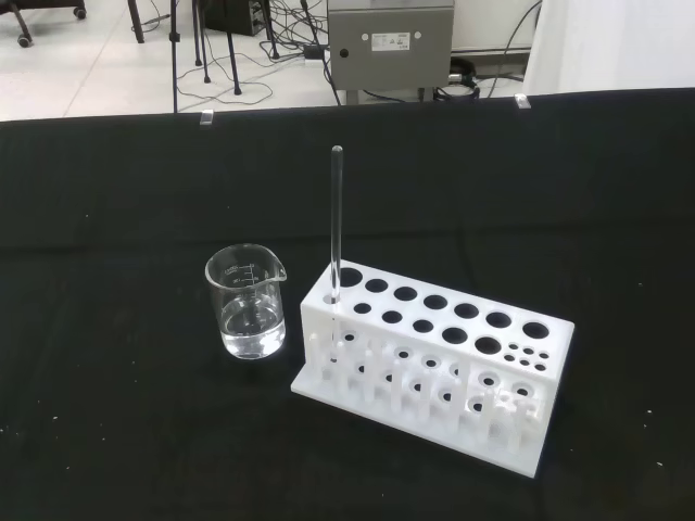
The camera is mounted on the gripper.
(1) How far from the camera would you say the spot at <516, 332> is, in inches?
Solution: 22.1
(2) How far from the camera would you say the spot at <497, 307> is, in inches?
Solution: 23.0
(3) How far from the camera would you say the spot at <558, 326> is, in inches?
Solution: 22.2
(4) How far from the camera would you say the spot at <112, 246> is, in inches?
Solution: 31.8
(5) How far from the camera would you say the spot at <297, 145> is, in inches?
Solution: 38.6
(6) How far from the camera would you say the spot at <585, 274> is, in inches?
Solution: 29.3
